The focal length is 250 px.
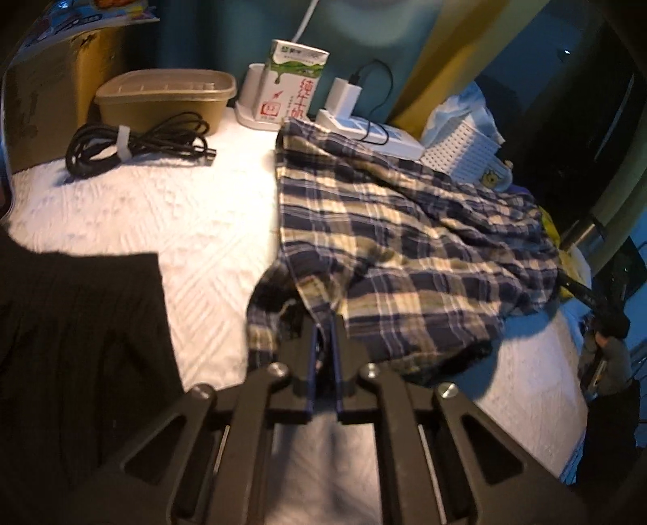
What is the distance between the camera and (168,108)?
0.630ft

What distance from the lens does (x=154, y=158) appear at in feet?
0.640

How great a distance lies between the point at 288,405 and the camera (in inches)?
2.59

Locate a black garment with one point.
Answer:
[81, 343]

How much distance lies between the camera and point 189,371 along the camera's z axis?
0.368ft

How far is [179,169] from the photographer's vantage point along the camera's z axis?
0.647ft

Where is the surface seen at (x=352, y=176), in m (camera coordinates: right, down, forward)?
(0.030, -0.084, 0.234)

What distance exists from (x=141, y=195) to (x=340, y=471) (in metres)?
0.248

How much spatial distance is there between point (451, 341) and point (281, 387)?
12.0cm

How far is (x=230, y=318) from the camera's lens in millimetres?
139

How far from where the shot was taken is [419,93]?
33.9 centimetres

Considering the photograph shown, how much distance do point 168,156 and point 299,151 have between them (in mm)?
137

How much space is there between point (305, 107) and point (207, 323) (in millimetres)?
291

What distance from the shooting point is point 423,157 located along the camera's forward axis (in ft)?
1.320

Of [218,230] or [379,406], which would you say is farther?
[218,230]

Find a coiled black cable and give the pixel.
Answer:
[134, 141]

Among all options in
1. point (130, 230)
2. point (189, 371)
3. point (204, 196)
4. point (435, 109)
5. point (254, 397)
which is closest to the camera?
point (254, 397)

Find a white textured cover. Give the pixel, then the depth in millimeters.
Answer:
[162, 210], 165 millimeters

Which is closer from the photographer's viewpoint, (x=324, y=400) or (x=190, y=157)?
(x=324, y=400)

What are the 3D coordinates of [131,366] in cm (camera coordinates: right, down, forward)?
(-9.7, 5.4, 8.9)
